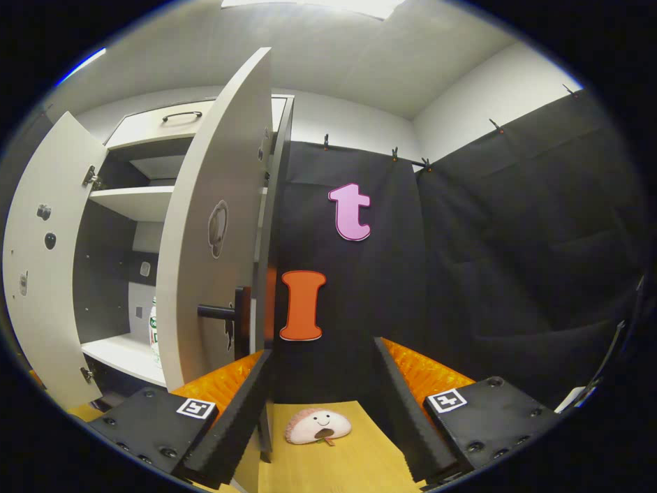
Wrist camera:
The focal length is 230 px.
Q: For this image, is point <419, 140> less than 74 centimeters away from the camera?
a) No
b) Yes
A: a
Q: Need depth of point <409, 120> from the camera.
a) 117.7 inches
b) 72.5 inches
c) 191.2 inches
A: b
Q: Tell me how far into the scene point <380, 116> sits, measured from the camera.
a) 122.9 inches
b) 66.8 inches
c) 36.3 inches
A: b
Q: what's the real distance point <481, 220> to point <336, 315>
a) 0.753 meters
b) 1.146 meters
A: a
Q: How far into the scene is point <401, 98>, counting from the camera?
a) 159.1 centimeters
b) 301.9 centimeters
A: a
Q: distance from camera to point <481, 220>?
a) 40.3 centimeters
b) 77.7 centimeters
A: b
